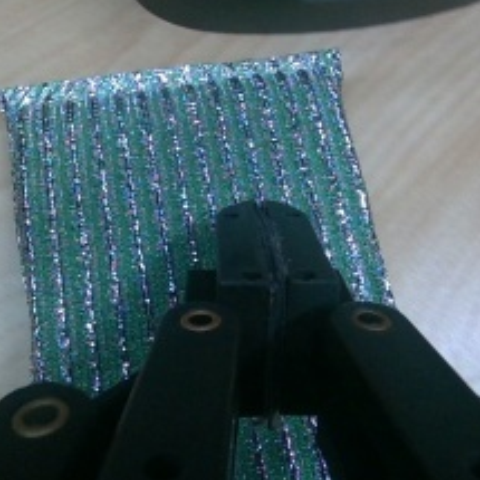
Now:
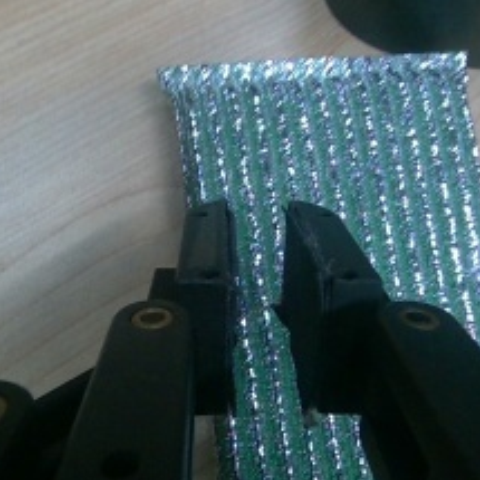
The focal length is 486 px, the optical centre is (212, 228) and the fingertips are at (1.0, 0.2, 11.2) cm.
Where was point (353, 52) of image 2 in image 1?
[169, 38]
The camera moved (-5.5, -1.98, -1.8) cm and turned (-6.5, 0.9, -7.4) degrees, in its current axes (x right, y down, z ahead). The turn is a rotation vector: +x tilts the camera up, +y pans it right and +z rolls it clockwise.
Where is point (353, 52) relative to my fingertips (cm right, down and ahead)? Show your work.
Match in image 1: (169, 38)
Lens distortion: small
Corrected for the turn = (169, 38) rotated by (6.5, -0.9, 7.4) degrees = (189, -34)
Parallax in x = 189 - 353 = -164 px
Pixels from centre = 189 - 212 = -23 px
Depth = (focal length * move right - pixels from centre * move ahead) / parallax = (486 * (-5.5) - (-23) * (-1.8)) / (-164) = (-2673 - 41.4) / (-164) = -2714.4 / (-164) = 16.6 cm
Right of the camera = (x - centre x) * depth / focal length = (353 - 212) * 16.6 / 486 = 4.8 cm
Down from the camera = (y - centre y) * depth / focal length = (52 - 228) * 16.6 / 486 = -6.0 cm
From the fingertips = (right, down, depth) - fingertips = (4.8, -6.0, 16.6) - (1.0, 0.2, 11.2) = (3.8, -6.2, 5.4) cm
Is that point where the fingertips would close? no
